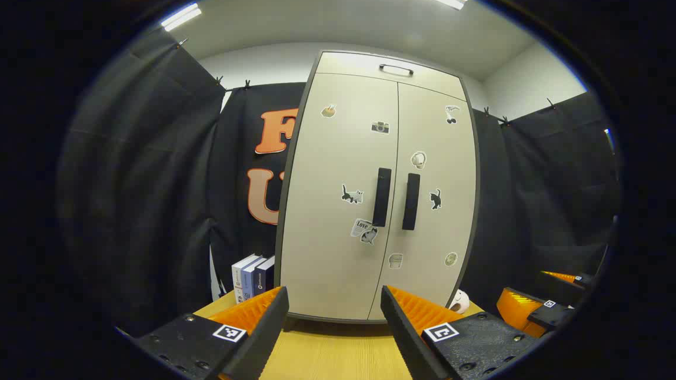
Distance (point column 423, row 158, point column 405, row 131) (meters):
0.097
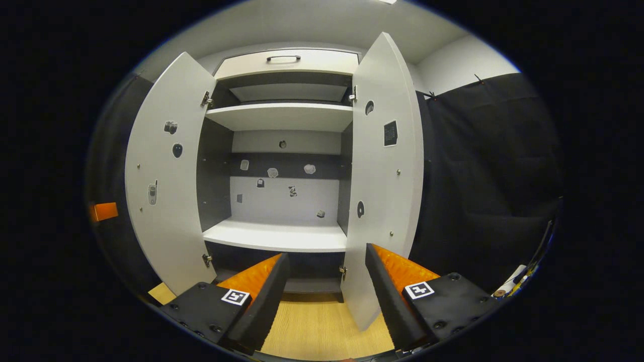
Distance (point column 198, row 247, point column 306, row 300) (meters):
0.470
